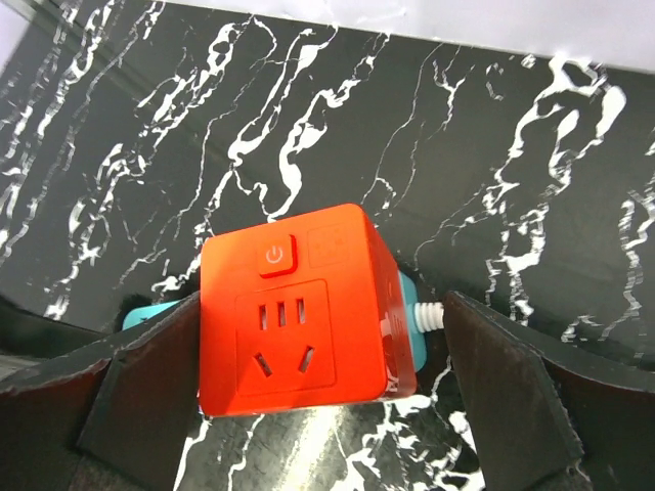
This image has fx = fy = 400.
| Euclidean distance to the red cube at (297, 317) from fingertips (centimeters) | 4.3 |
